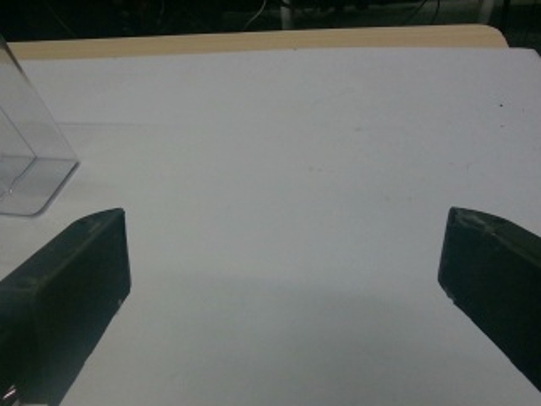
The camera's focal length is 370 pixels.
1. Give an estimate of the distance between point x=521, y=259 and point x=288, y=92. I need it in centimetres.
25.7 centimetres
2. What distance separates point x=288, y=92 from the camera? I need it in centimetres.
30.5 centimetres
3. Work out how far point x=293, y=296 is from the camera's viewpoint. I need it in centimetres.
18.3 centimetres
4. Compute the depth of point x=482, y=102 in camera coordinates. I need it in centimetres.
26.9 centimetres
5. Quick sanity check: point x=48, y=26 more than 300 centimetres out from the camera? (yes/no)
No
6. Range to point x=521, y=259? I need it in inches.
2.8 inches
